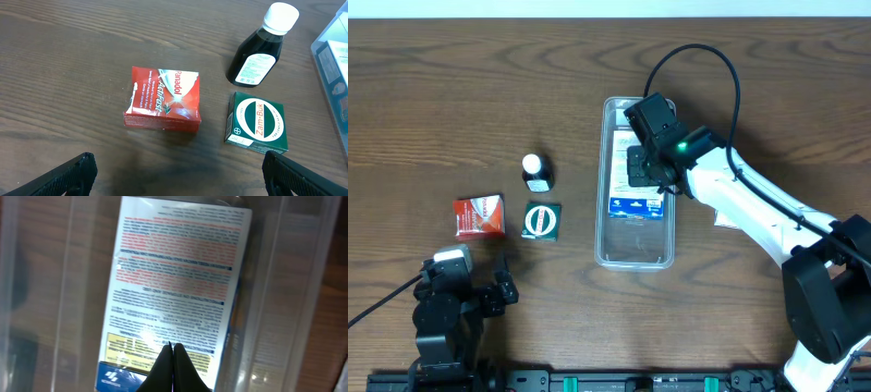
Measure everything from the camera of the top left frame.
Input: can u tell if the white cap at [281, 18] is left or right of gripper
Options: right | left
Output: right
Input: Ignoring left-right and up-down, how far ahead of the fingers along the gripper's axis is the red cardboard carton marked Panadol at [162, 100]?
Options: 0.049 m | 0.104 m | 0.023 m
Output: 0.104 m
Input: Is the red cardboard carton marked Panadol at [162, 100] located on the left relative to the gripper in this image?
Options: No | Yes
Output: Yes
